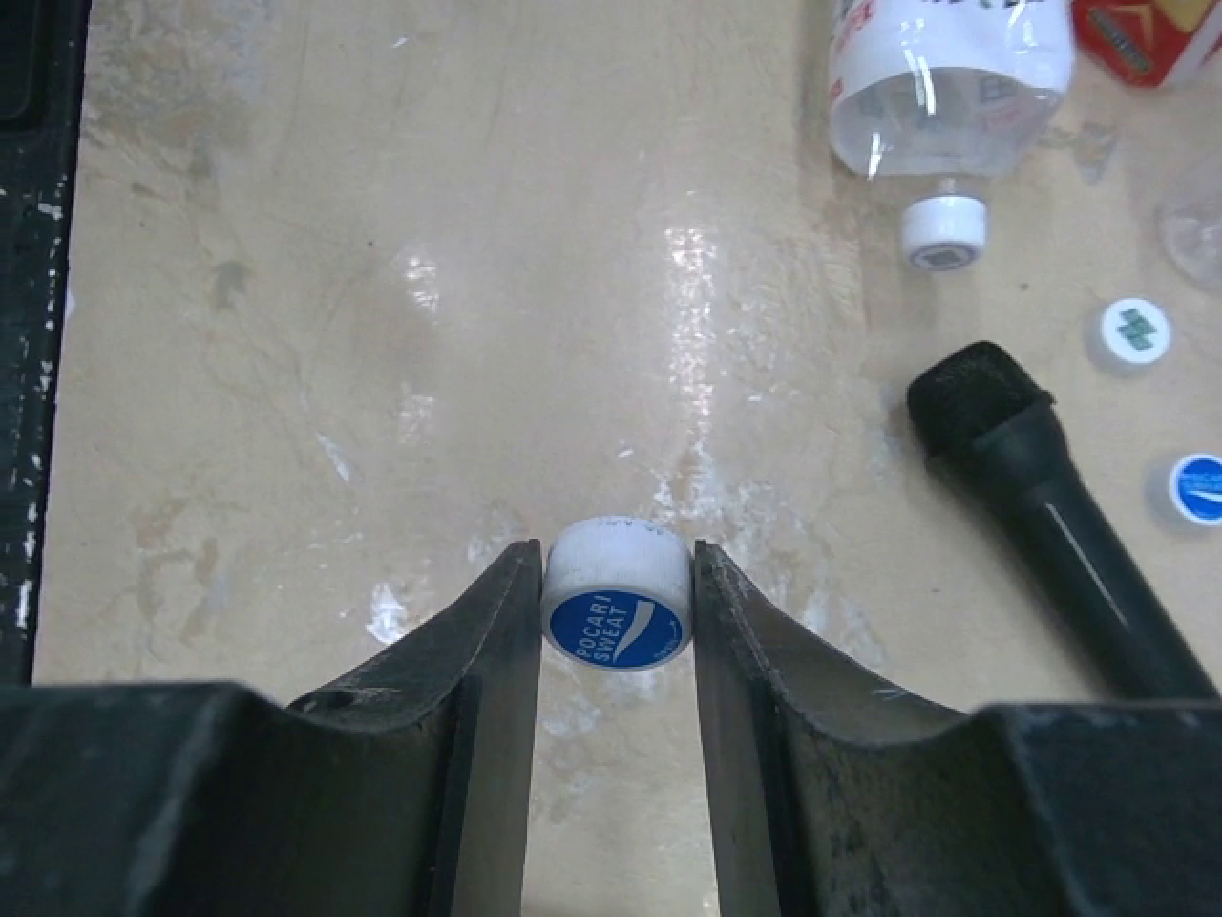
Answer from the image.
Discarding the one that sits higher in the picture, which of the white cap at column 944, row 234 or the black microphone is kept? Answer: The black microphone
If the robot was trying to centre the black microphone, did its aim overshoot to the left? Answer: Yes
